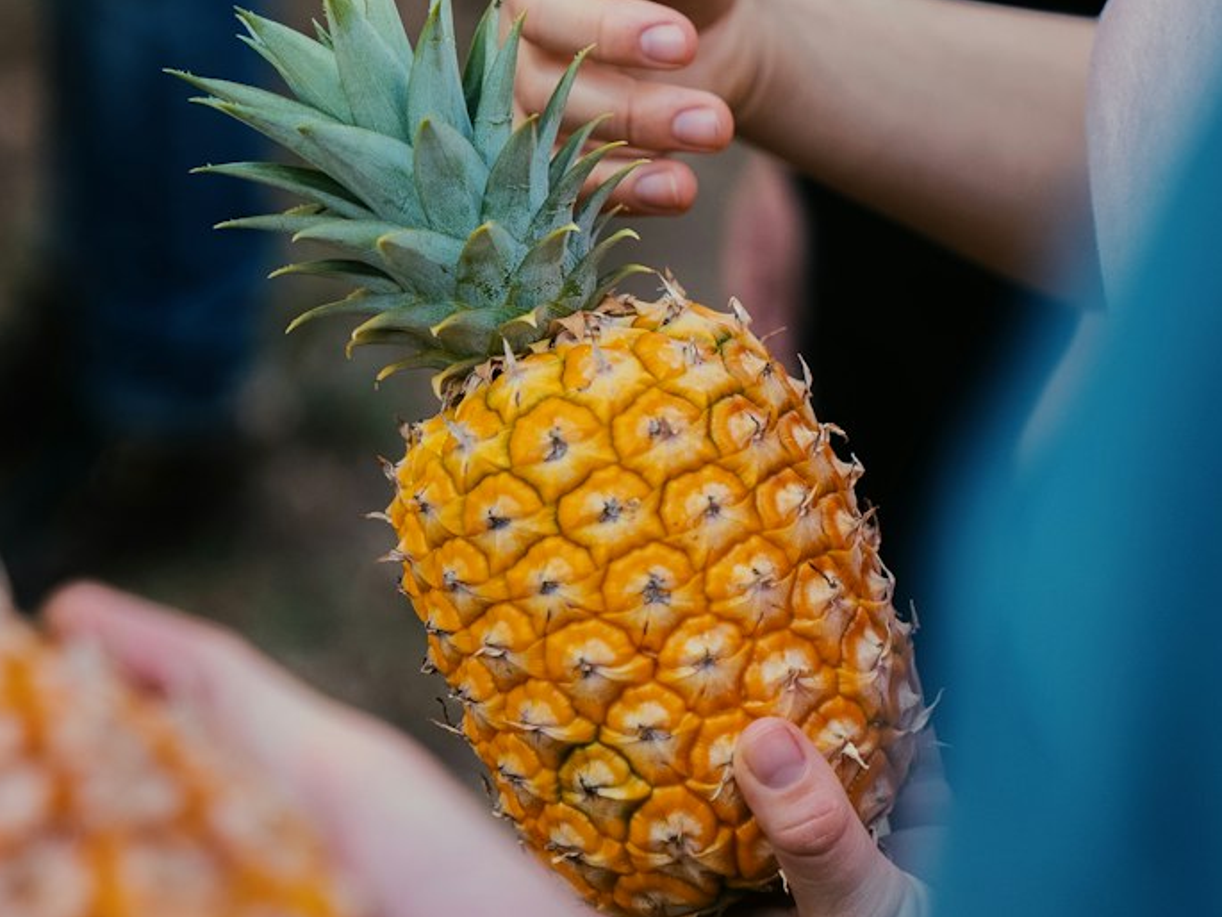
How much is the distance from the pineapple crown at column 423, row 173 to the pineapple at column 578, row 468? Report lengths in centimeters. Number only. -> 8.0
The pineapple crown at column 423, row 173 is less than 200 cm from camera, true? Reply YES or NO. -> YES
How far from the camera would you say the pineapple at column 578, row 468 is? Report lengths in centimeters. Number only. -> 76.5
